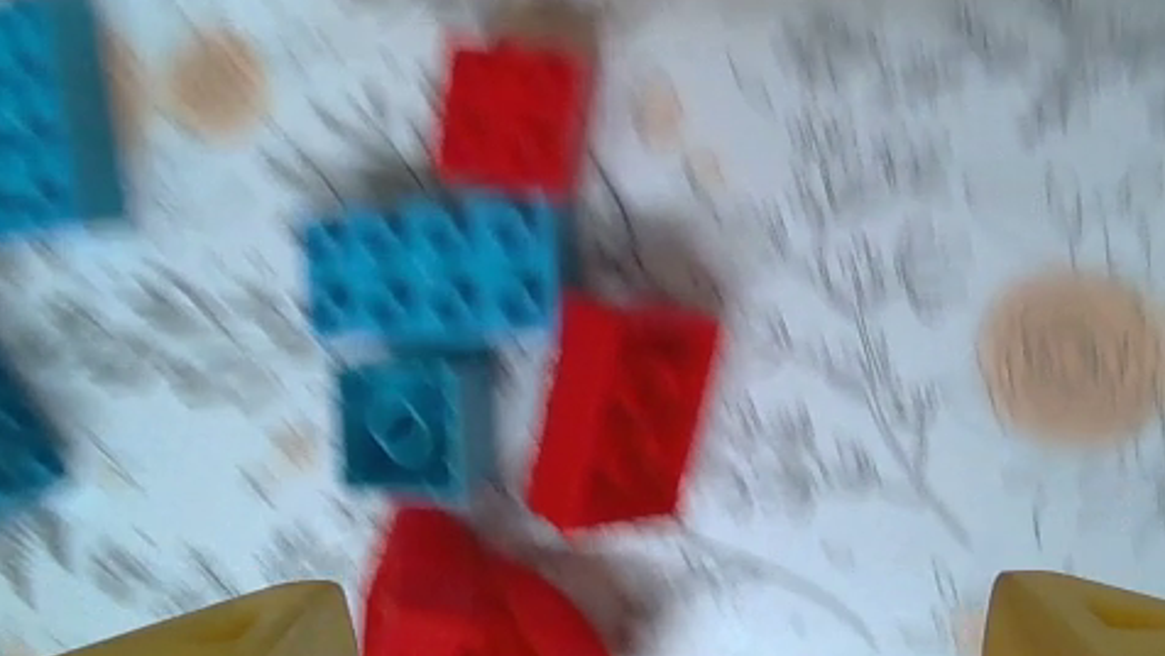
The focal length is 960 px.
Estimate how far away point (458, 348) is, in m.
0.231
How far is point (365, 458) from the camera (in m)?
0.226
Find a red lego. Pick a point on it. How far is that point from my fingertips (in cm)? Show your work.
Where the fingertips would meet: pixel (670, 620), depth ≈ 9.3 cm
Red lego: pixel (632, 378), depth ≈ 20.0 cm
Ahead = object depth - fingertip depth = 20.0 - 9.3 = 10.7 cm
Right of the fingertips ≈ -0.7 cm
Down from the fingertips ≈ -1.0 cm
Total distance = √(ahead² + right² + down²) = √(10.7² + (-0.7)² + (-1.0)²) = 10.8 cm
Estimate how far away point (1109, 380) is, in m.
0.205
